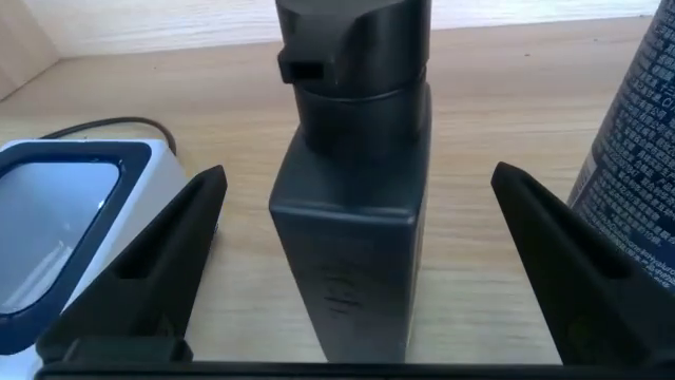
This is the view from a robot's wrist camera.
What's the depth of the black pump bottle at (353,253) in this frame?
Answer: approximately 8.2cm
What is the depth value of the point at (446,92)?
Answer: approximately 31.3cm
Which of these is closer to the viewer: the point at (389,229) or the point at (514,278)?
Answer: the point at (389,229)
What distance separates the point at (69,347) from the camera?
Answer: approximately 6.0cm
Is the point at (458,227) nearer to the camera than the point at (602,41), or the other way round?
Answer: the point at (458,227)
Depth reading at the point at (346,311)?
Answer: approximately 10.5cm
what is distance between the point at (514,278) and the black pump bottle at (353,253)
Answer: approximately 13.4cm
